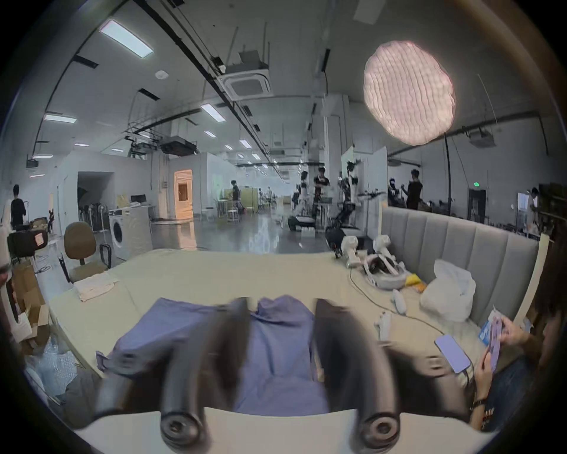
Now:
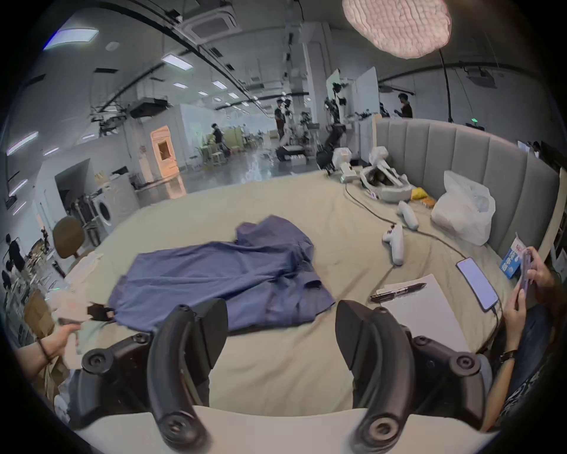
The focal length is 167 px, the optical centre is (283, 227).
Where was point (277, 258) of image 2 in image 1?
[290, 332]
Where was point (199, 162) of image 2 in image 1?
[214, 213]
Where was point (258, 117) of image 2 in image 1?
[275, 180]
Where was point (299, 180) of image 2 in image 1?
[310, 261]
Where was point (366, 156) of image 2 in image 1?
[372, 236]
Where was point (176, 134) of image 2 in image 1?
[197, 181]
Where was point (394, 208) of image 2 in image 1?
[389, 295]
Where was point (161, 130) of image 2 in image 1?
[185, 172]
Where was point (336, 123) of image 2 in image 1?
[347, 201]
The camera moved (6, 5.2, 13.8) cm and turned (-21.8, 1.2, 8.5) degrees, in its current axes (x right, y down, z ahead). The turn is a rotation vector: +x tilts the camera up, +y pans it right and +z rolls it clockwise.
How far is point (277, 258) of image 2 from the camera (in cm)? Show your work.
Same point in image 1: (290, 332)
Lens distortion: too large to triangulate
Estimated depth ≈ 41.8 cm
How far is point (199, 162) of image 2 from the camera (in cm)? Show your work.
Same point in image 1: (214, 213)
Lens distortion: too large to triangulate
Estimated depth ≈ 583.7 cm
